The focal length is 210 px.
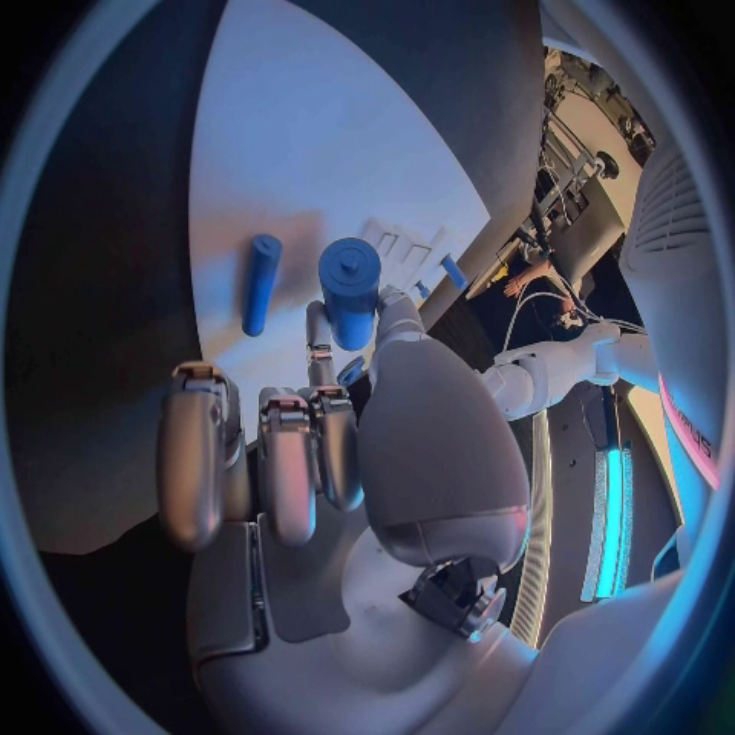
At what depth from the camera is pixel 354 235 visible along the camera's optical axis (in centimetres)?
12.7

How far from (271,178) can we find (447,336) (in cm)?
207.9

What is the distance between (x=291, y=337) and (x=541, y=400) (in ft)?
1.407

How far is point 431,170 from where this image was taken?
11.7 centimetres

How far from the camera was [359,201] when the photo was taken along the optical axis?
0.348 feet

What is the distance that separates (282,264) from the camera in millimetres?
106

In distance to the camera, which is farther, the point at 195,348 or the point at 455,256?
the point at 455,256

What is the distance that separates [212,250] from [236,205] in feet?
0.064

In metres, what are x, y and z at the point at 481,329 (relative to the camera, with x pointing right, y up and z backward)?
(1.435, 0.355, -2.229)

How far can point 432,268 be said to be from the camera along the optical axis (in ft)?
0.829

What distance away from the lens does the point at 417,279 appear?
0.246 m

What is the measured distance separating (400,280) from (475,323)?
2.433 meters

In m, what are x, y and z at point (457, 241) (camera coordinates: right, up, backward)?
(0.131, 0.139, -0.248)

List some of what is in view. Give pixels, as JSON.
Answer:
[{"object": "blue peg", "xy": [348, 285]}]

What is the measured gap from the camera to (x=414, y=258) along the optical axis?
164 mm

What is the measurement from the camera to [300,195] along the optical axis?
0.266ft

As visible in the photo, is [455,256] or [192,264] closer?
[192,264]

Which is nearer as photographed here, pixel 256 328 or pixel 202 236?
pixel 202 236
